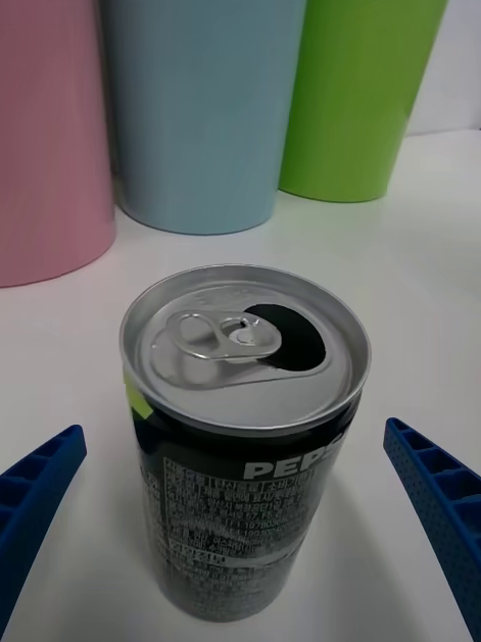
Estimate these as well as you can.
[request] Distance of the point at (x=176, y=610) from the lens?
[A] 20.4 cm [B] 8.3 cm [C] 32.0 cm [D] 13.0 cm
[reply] [D] 13.0 cm
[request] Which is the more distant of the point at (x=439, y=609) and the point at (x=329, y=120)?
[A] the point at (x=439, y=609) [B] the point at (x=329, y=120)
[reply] [B] the point at (x=329, y=120)
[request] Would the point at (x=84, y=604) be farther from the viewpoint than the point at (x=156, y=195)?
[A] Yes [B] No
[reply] [B] No
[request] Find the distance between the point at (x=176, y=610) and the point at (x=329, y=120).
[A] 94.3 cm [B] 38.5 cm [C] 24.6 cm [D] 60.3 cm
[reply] [B] 38.5 cm
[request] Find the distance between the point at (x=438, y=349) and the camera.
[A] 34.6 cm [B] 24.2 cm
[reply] [B] 24.2 cm
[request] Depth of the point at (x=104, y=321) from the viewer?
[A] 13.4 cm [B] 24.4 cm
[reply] [B] 24.4 cm
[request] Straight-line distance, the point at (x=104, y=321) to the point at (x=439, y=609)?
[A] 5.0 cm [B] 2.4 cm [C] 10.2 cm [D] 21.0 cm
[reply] [D] 21.0 cm
